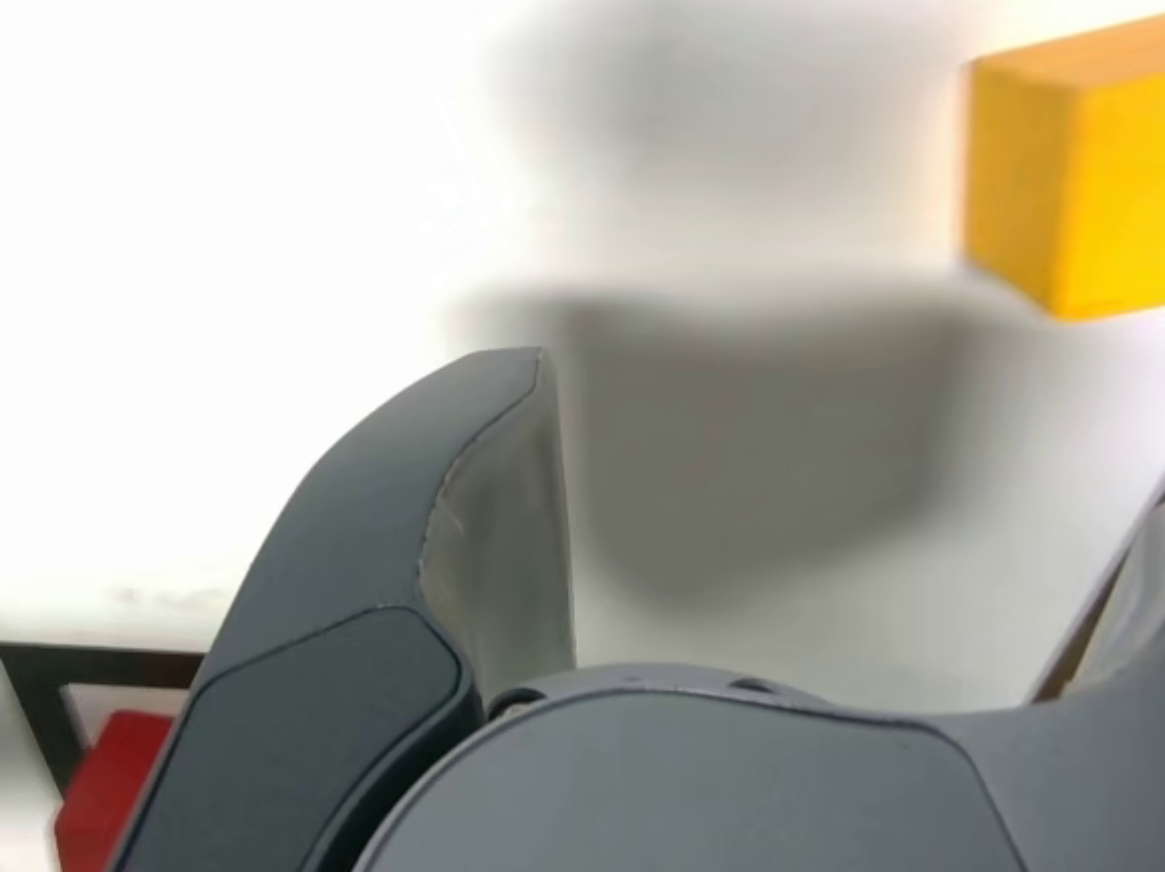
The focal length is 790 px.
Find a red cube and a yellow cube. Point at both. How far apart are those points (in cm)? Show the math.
Red cube: pixel (109, 808), depth ≈ 22.8 cm
Yellow cube: pixel (1089, 168), depth ≈ 12.5 cm
Gap across the image ≈ 26.4 cm
Depth gap = 22.8 - 12.5 = 10.3 cm
Distance = sqrt(gap across the image^2 + depth gap^2) = sqrt(26.4^2 + 10.3^2) = 28.3 cm
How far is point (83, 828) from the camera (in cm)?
22.3
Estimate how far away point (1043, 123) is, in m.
0.131
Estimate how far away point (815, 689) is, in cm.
25.0
